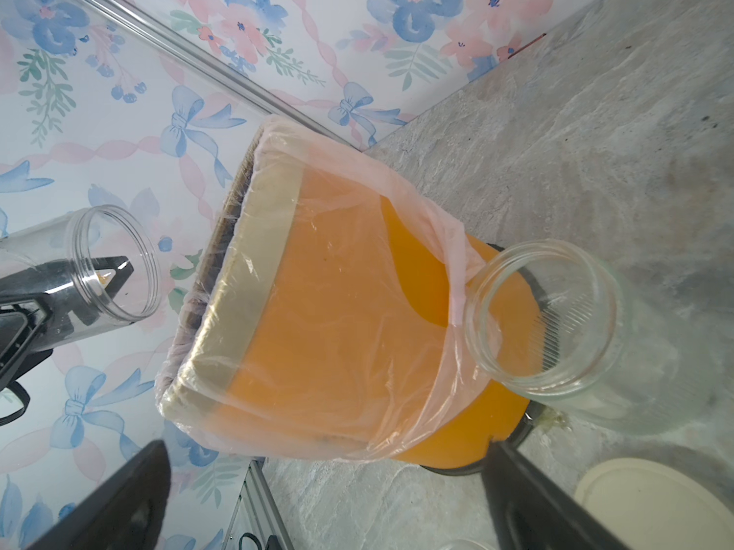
How far off is the point at 43,434 from whoever took this picture?
A. 344 millimetres
B. 145 millimetres
C. 224 millimetres
D. 529 millimetres
=> D. 529 millimetres
How much distance separates the camera from the point at 278,305?
A. 324 millimetres
B. 610 millimetres
C. 172 millimetres
=> C. 172 millimetres
Tell me the distance from the viewpoint to the point at 25,28.
A. 519 millimetres
B. 881 millimetres
C. 1496 millimetres
=> A. 519 millimetres
Check if the point at 160,134 is closer to camera than the point at 578,150.
A. Yes
B. No
=> B. No
